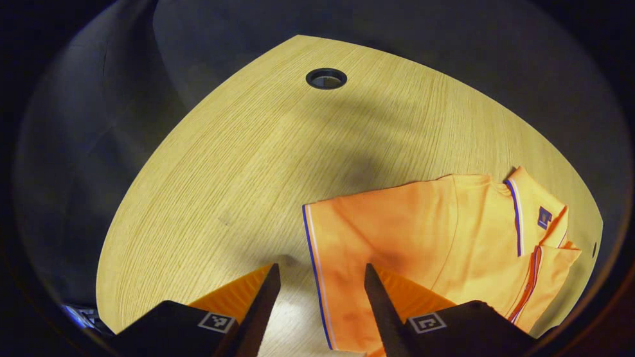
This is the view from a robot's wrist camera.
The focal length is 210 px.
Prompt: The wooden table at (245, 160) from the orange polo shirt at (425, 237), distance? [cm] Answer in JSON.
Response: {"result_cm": 19.6}

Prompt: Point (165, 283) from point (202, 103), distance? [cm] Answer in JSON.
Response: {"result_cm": 27.7}

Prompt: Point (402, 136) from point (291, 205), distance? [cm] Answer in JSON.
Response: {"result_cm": 14.4}

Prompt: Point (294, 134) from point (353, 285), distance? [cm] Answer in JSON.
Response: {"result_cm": 17.7}

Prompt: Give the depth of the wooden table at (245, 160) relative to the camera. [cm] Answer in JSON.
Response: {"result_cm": 20.5}

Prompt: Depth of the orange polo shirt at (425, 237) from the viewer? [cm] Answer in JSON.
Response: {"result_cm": 16.1}

